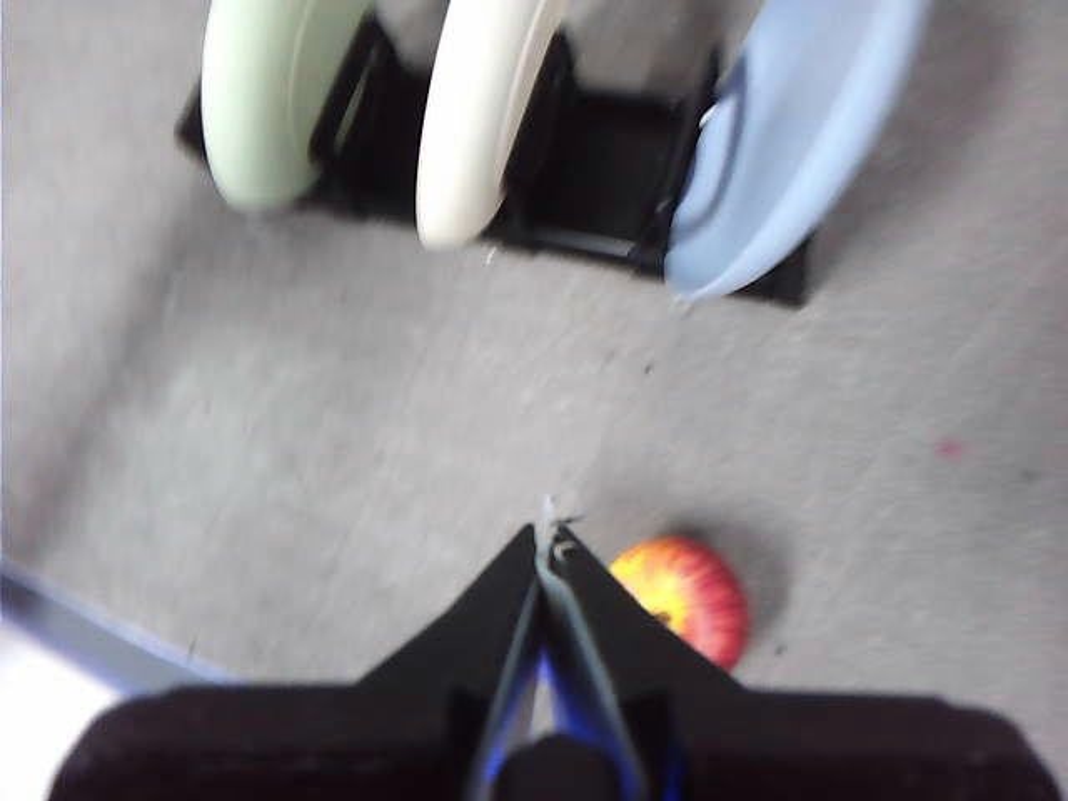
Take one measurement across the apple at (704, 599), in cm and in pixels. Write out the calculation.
True span ~ 6.4 cm
Endpoints: (634, 544), (748, 634)
Span in pixels = sqrt((748 - 634)**2 + (634 - 544)**2) = 145 px
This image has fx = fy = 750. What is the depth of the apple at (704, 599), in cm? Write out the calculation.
Distance from the camera = focal length * true span / span in pixels = 750 * 6.4 / 145 = 33.1 cm
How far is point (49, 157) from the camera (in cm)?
63.6
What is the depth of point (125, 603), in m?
0.491
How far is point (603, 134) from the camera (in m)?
0.486
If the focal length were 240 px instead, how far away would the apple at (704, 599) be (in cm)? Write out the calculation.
Distance from the camera = focal length * true span / span in pixels = 240 * 6.4 / 145 = 10.6 cm
